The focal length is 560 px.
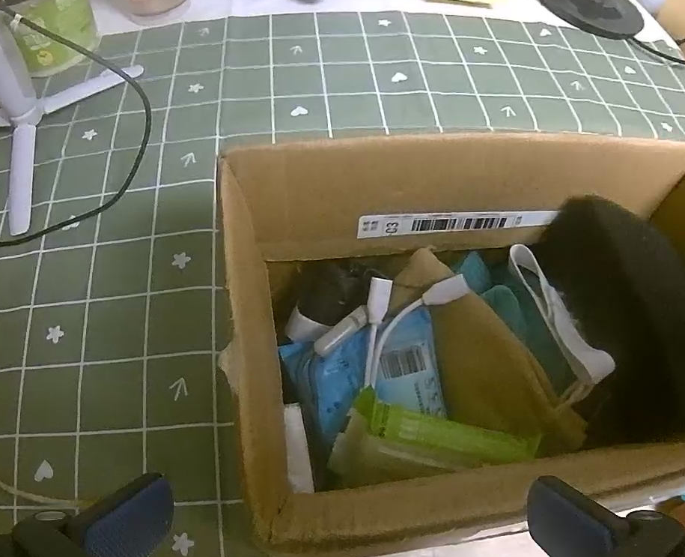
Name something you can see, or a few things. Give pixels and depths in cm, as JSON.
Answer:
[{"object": "open cardboard box", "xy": [430, 182], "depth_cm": 26.7}, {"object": "green checked tablecloth", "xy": [93, 271], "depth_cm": 39.6}, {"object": "green packet", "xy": [430, 433], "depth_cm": 25.7}, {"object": "blue packet", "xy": [400, 369], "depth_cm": 28.7}, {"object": "white strap", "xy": [558, 318], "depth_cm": 27.4}, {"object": "tan cloth", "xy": [483, 363], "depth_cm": 27.3}]

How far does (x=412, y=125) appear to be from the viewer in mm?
484

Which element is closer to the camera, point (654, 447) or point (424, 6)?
point (654, 447)

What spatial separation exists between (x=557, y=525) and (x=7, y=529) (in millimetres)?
350

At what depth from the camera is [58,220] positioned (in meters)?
0.419

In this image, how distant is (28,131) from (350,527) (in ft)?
1.482

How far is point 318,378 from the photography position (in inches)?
11.19

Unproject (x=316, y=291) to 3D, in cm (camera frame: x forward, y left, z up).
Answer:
(30.1, 1.4, -0.7)

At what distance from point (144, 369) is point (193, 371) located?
0.116 feet

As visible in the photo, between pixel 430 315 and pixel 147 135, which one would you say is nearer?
pixel 430 315

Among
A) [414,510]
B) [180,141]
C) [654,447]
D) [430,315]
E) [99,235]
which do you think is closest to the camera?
[414,510]

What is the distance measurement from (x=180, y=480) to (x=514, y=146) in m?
0.272

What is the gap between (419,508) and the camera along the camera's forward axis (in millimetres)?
183

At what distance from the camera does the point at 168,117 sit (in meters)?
0.480

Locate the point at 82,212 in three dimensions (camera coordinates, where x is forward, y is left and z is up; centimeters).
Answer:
(42.3, 21.3, 5.9)

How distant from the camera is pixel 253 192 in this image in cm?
25.4

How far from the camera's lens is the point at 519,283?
29.1 centimetres

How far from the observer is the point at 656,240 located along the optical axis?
10.69 inches
